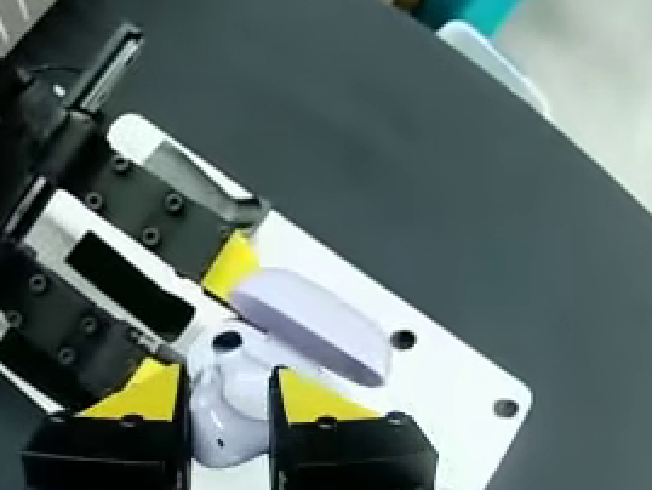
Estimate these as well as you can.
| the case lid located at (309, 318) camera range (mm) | 125 |
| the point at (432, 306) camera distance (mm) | 296 |
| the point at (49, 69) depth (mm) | 270 |
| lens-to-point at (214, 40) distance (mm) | 301 |
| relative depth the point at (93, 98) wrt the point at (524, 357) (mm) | -158 |
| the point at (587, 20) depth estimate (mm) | 1506 |
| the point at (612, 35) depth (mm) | 1523 |
